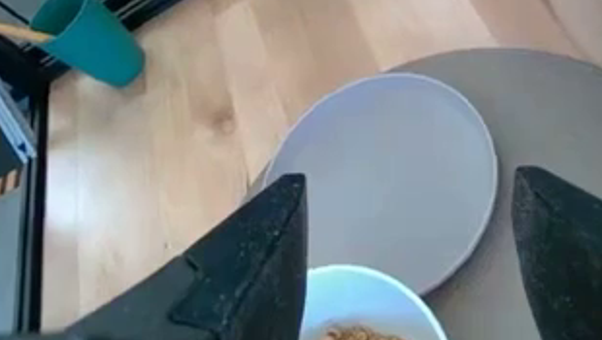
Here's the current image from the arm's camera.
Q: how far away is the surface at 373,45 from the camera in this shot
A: The camera is 0.544 metres from the surface at 373,45.
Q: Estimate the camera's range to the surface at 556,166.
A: Depth: 0.415 metres.
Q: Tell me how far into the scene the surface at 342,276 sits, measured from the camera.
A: Roughly 0.386 metres from the viewpoint.
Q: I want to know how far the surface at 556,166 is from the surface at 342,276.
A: Approximately 0.163 metres.
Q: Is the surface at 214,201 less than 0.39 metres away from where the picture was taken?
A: no
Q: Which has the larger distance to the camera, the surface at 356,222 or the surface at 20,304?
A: The surface at 20,304 is farther.
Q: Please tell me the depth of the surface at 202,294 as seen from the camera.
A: Maybe 0.068 metres.
